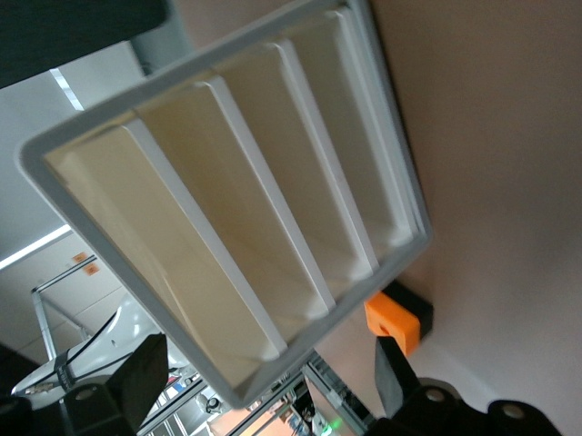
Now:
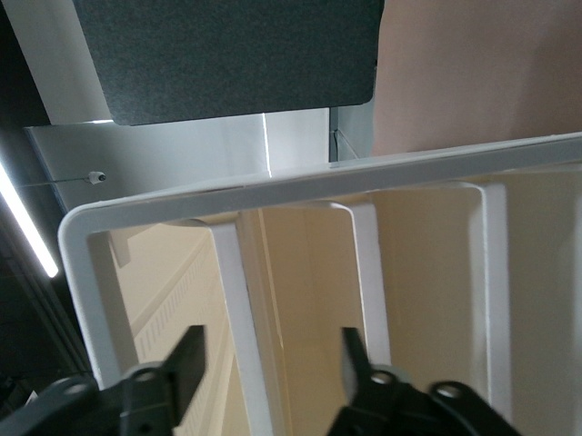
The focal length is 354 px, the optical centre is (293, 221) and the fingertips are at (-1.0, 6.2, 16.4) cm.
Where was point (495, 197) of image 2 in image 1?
[288, 49]
